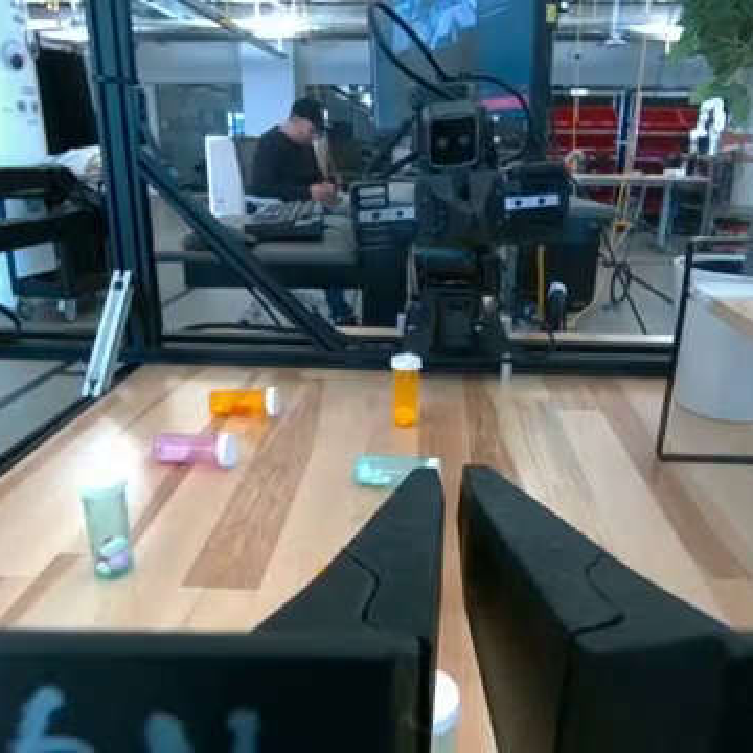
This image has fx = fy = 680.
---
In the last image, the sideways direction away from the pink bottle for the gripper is right.
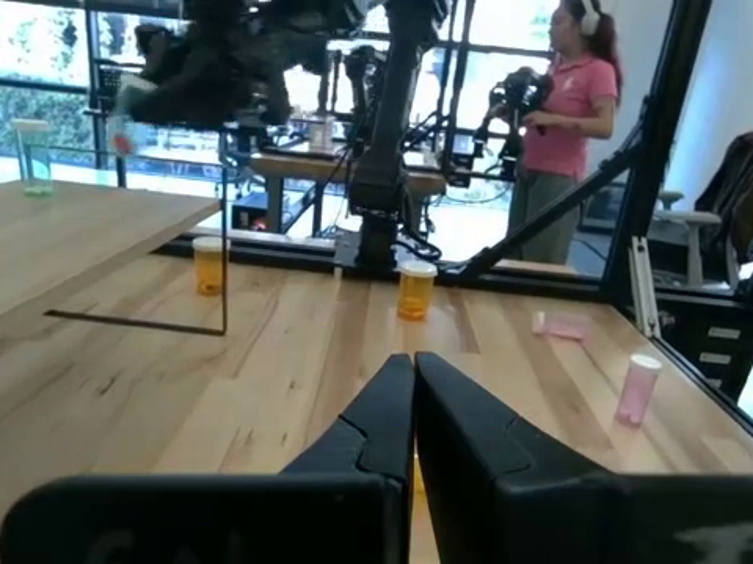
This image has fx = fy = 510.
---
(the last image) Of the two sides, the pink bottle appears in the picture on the right.
